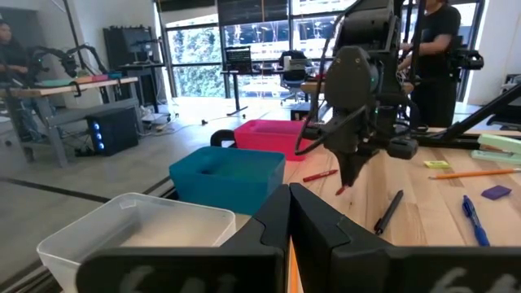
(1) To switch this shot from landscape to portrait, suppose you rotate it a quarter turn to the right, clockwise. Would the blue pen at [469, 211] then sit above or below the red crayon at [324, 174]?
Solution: below
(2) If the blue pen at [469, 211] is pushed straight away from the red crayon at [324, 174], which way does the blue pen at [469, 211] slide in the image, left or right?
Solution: right
